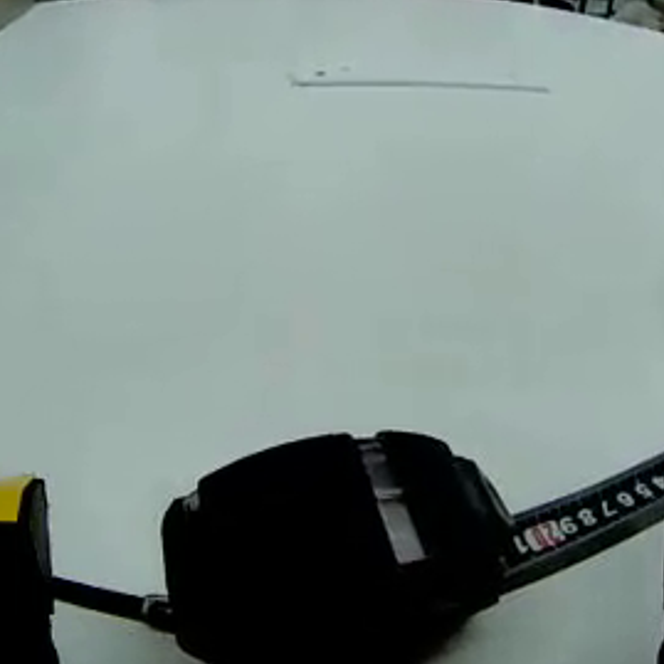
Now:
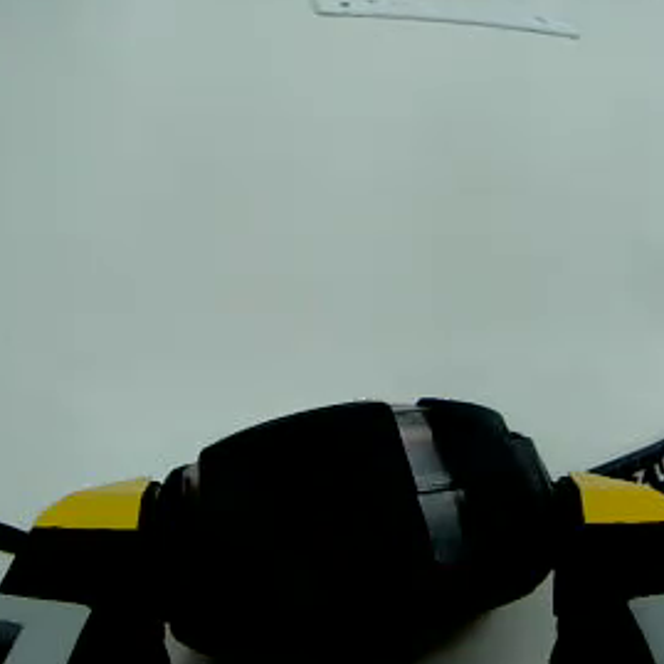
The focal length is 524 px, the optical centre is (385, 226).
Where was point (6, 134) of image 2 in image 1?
[4, 207]
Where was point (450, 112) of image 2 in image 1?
[426, 174]
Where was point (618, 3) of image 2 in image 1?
[594, 50]
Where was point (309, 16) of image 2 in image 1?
[290, 84]
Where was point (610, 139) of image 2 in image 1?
[584, 188]
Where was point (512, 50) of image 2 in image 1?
[486, 107]
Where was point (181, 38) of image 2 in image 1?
[167, 111]
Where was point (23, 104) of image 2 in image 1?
[19, 178]
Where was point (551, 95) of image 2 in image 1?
[525, 149]
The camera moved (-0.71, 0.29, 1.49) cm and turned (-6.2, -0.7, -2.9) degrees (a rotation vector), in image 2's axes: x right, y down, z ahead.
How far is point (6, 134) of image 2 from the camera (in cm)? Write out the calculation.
Match in image 1: (4, 207)
Lens distortion: too large to triangulate
Depth ≈ 25.9 cm
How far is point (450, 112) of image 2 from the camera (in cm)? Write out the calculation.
Match in image 1: (426, 174)
Lens distortion: small
Corrected for the turn = (426, 174) rotated by (6.2, 0.7, 2.9) degrees = (437, 118)
Disparity in x = 437 − 450 = -13 px
Pixels from centre = 437 − 385 = 52 px
Depth = (focal length × move right − pixels from centre × move ahead) ÷ disparity = (524 × (-0.71) − 52 × 1.49) ÷ (-13) = (-372.04 − 77.48) ÷ (-13) = -449.52 ÷ (-13) = 34.6 cm
